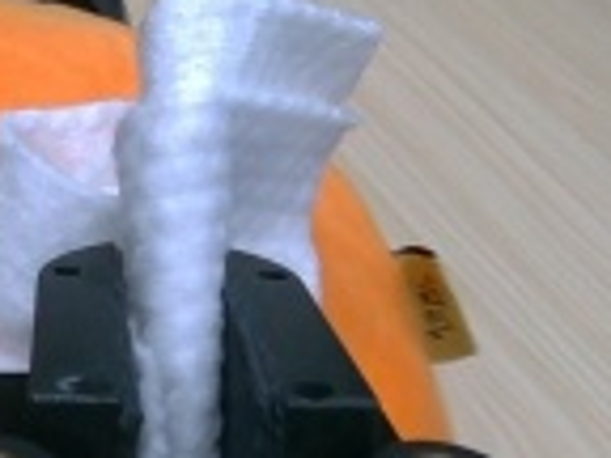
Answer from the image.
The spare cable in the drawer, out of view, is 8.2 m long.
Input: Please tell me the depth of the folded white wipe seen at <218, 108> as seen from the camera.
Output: 9.6 cm
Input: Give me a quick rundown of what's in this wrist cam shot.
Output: Black gripper jaws are closed around a folded, textured white cloth or wipe that sticks up between them. Behind it is a bright orange object with a tan tag at its edge and more white material on the left. It's all over a pale wood-grain surface, and the image is a bit blurry.
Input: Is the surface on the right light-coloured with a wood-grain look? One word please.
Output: Yes
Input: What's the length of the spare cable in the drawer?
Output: 8.2 m
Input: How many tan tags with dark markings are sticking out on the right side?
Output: Just one
